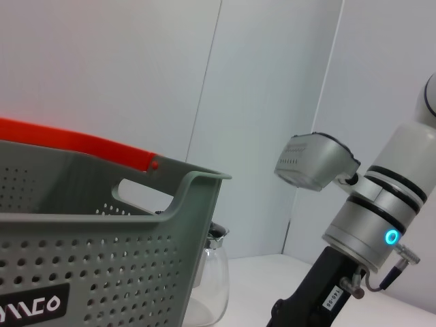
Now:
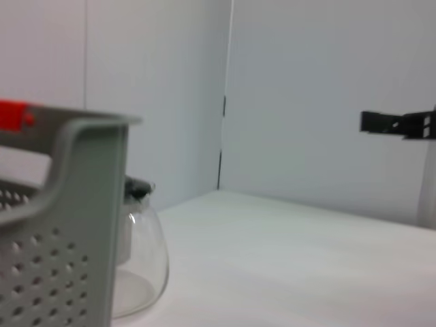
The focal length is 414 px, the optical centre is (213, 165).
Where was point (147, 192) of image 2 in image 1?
[222, 235]
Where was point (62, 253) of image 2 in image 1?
[170, 252]
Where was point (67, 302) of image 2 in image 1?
[165, 285]
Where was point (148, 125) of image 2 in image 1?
[230, 185]
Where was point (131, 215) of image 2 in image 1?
[207, 249]
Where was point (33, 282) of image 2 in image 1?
[152, 264]
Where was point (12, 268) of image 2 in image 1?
[144, 251]
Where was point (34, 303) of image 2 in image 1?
[149, 278]
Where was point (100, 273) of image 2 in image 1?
[187, 274]
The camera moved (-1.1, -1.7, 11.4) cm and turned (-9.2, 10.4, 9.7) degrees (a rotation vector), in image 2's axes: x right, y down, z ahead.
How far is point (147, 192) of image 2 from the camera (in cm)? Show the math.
In image 1: (222, 235)
Lens distortion: small
With the camera's turn undone = (222, 235) rotated by (9.2, -10.4, -9.7) degrees = (153, 172)
Shift in y = 172 − 192 = -20 px
Pixels from centre = 172 − 165 = 7 px
Depth = (focal length × move down − pixels from centre × move ahead) / shift = (414 × (-1.7) − 7 × 11.4) / (-20) = (-703.8 − 79.8) / (-20) = -783.6 / (-20) = 39.2 cm
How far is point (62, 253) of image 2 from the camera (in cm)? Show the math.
In image 1: (170, 252)
Lens distortion: small
With the camera's turn undone = (170, 252) rotated by (9.2, -10.4, -9.7) degrees = (104, 199)
Shift in y = 199 − 253 = -54 px
Pixels from centre = 199 − 165 = 34 px
Depth = (focal length × move down − pixels from centre × move ahead) / shift = (414 × (-1.7) − 34 × 11.4) / (-54) = (-703.8 − 387.6) / (-54) = -1091.4 / (-54) = 20.2 cm
